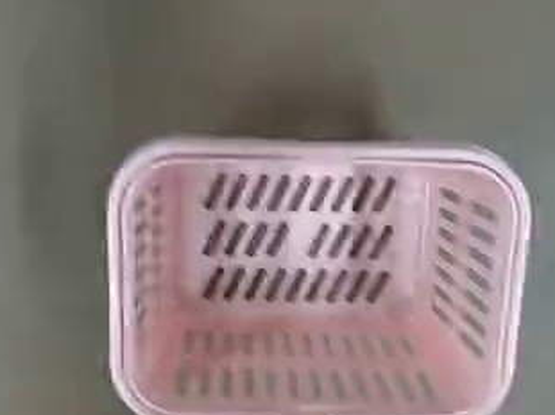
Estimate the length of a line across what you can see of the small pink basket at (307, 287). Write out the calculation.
Actual span ≈ 27.3 cm
Edge pixels: (110, 282), (520, 291)
Apparent span = sqrt((520 - 110)^2 + (291 - 282)^2) = 410 px
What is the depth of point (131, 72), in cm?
57.8
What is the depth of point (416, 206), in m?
0.601
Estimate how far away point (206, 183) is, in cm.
59.7
